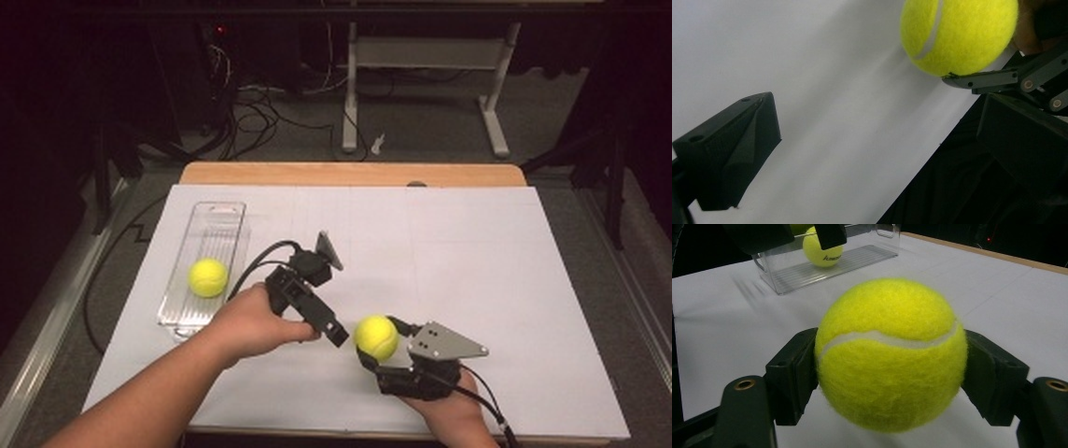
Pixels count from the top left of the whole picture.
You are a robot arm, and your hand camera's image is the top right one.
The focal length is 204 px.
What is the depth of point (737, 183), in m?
0.061
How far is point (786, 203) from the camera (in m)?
0.187
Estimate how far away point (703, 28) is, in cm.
14.8
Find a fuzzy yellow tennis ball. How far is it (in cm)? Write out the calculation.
Location: (957, 36)
Endpoints: (901, 38), (1010, 38)
Size in pixels = 1010 - 901 = 109 px
Physical size ~ 6.3 cm
Depth = focal length * physical size / size in pixels = 204 * 6.3 / 109 = 11.8 cm
